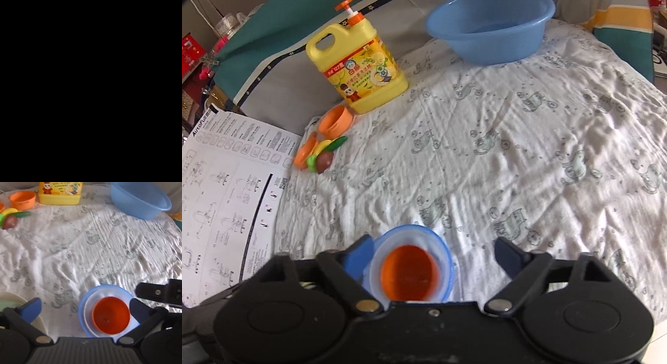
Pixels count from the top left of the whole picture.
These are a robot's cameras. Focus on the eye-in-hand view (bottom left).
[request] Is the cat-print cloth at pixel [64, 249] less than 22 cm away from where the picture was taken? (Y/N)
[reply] N
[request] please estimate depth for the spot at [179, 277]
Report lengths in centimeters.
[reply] Around 35.0 cm
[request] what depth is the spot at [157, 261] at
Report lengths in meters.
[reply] Around 0.376 m
